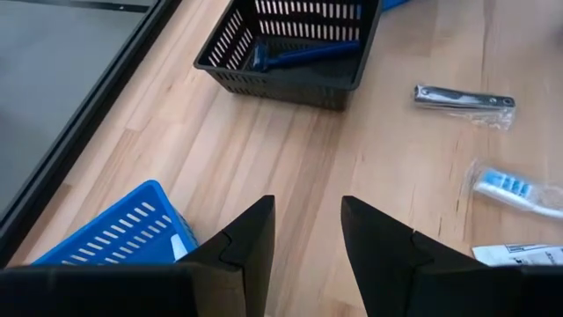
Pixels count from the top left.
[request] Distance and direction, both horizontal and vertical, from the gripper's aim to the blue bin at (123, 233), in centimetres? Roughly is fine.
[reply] 14 centimetres to the left, 8 centimetres down
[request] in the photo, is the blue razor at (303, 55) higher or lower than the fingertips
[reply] higher
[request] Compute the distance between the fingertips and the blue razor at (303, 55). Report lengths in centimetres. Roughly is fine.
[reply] about 23 centimetres
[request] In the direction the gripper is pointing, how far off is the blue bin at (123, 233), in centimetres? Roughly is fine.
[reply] about 10 centimetres
